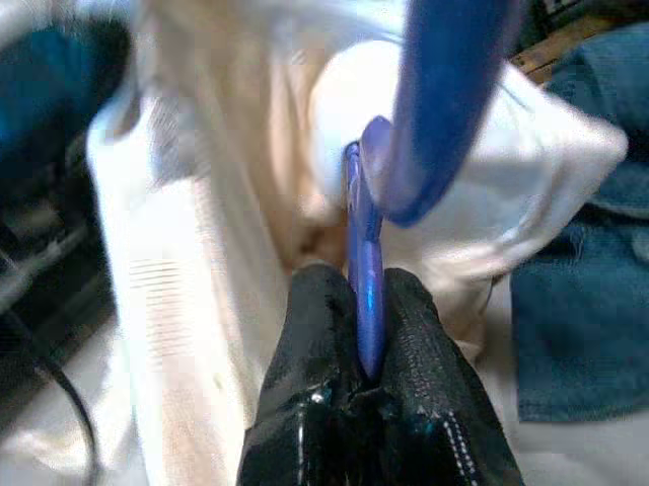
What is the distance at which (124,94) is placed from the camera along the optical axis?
0.106 meters

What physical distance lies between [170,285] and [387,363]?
0.072 metres

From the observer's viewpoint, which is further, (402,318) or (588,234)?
(588,234)

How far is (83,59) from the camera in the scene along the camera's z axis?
0.101 m

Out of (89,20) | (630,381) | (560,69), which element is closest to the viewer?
(89,20)

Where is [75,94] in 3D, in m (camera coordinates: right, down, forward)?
(-0.062, -0.037, 0.104)

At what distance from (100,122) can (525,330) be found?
275 mm

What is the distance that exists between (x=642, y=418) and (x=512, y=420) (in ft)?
0.232

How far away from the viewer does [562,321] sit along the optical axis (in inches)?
10.26

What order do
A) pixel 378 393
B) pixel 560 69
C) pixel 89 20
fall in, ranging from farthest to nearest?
pixel 560 69 → pixel 89 20 → pixel 378 393

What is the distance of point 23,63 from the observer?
9.9 centimetres

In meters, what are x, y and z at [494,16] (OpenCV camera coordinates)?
(0.017, -0.023, 0.041)

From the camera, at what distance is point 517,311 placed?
28.5cm

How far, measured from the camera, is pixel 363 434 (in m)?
0.061

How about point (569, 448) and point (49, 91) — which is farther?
point (569, 448)

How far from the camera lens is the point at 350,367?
6.3 centimetres

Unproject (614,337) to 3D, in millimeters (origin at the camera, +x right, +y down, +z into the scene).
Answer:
(168, 55, 234)

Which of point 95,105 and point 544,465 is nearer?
point 95,105

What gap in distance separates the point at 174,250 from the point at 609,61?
0.346 meters

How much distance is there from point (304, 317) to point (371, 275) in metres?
0.014

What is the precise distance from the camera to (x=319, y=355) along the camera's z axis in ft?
0.203

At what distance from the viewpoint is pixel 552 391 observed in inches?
10.26

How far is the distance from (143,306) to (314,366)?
0.228 feet
